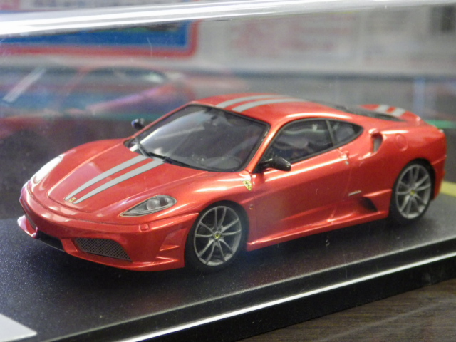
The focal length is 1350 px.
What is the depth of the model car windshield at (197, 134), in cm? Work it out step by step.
Edges: (126, 143), (267, 127)
Real size ≈ 3.0 cm
Apparent size = √((267 - 126)² + (143 - 127)²) = 142 px
Depth = focal length × real size / apparent size = 1350 × 3.0 / 142 = 28.5 cm
